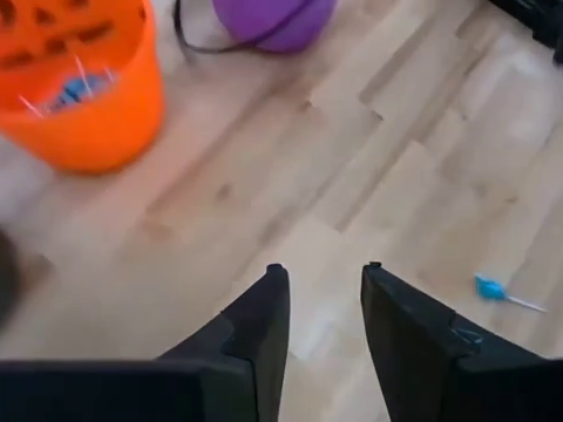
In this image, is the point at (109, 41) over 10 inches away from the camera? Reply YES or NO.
YES
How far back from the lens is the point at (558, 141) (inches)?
approximately 18.8 inches
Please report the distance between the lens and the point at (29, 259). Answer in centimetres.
approximately 37.0 centimetres
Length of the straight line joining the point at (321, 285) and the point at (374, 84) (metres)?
approximately 0.264 metres
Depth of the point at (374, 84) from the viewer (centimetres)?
approximately 47.8 centimetres
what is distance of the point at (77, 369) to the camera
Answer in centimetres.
approximately 3.5 centimetres
